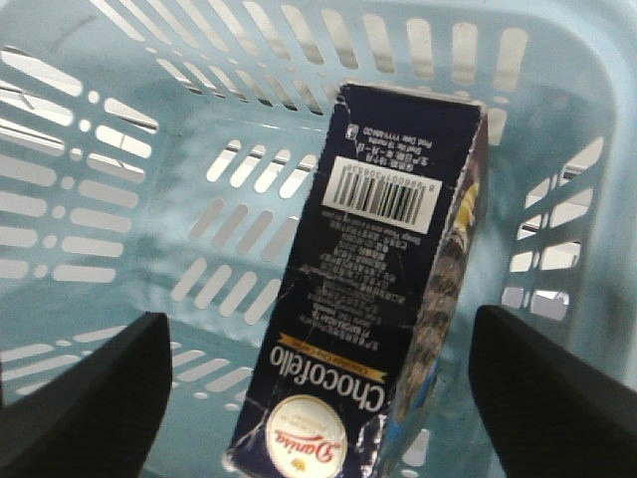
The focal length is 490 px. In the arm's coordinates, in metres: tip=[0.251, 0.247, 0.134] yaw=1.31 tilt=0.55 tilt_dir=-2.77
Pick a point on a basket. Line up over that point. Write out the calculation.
Basket: pixel (164, 123)
Where the gripper would land: (337, 338)
Error right in the image: about -0.171 m
Error up in the image: about 0.113 m
Image right, in the arm's axes = (cos(yaw), sin(yaw)) = (cos(1.31), sin(1.31)) = (0.258, 0.966)
Image up, in the arm's axes = (-sin(yaw), cos(yaw)) = (-0.966, 0.258)
Move = error right * image right + error up * image up = -0.171 * (0.258, 0.966) + 0.113 * (-0.966, 0.258) = (-0.153, -0.136) m
Target = tip + move = (0.251, 0.247) + (-0.153, -0.136) = (0.098, 0.111) m
Length of the move = sqrt((-0.153)^2 + (-0.136)^2) = 0.205 m
Lined up before moving (within 0.02 m)? 0.205 >= 0.02, so no
